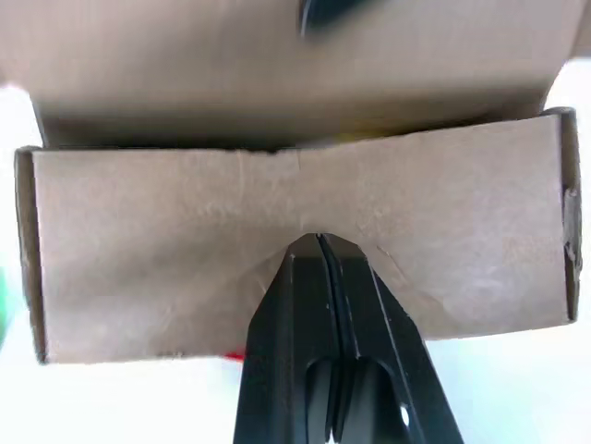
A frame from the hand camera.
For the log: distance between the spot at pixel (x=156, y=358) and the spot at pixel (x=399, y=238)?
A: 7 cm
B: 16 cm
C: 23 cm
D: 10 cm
A
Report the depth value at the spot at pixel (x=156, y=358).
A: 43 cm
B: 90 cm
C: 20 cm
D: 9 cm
D
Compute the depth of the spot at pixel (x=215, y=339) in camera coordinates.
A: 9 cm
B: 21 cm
A
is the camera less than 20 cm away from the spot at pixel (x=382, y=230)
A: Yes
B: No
A
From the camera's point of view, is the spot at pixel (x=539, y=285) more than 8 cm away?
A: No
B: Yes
B
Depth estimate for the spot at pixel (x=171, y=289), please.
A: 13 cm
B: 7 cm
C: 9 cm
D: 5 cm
C
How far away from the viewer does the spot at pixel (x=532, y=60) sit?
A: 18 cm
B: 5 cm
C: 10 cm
C
